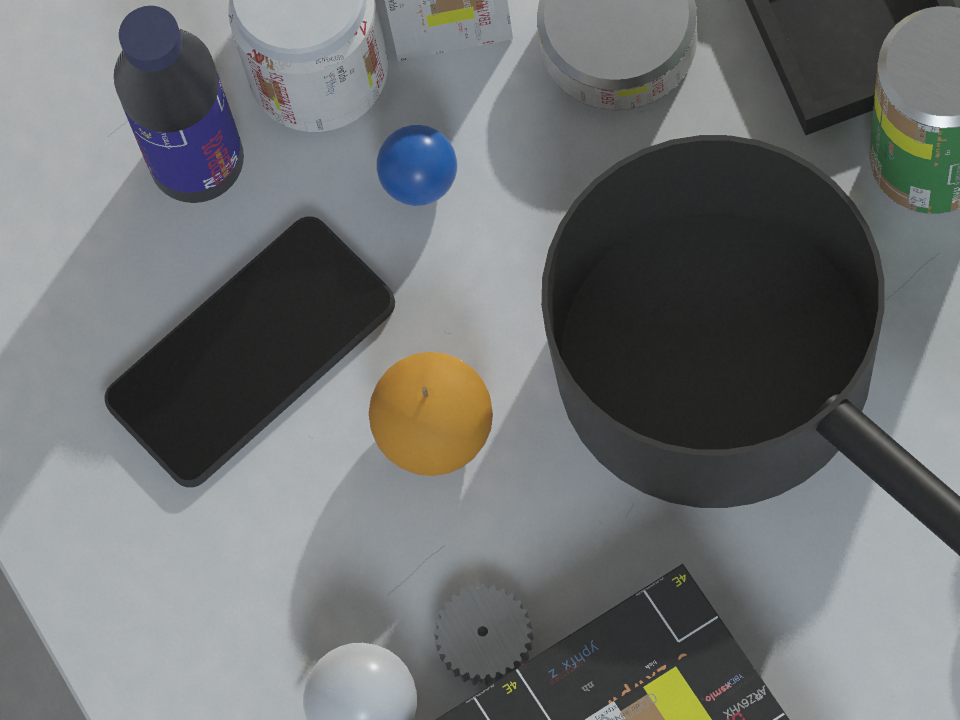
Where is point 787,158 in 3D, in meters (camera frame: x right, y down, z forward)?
(0.154, -0.101, 1.714)

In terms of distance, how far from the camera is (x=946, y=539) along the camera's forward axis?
1630 millimetres

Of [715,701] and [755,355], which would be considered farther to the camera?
[755,355]

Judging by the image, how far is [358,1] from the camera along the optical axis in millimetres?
1751

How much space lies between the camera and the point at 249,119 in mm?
1844

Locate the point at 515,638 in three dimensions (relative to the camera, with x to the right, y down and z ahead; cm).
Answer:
(1.8, 14.0, 172.1)

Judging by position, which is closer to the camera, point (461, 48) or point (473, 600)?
point (473, 600)

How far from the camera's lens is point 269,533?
1764 mm

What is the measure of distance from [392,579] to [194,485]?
11.5 cm

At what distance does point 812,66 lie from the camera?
5.996 ft

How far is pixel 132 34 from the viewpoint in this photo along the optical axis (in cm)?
169.0

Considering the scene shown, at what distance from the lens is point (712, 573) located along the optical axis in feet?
5.709

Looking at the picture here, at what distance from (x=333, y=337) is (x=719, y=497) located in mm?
222

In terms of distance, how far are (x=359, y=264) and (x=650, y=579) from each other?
0.230 meters

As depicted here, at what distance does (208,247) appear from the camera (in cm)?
182.0

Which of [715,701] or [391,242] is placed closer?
[715,701]

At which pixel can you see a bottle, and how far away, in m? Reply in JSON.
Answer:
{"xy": [176, 107], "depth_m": 1.721}

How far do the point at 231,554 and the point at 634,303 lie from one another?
0.248 metres
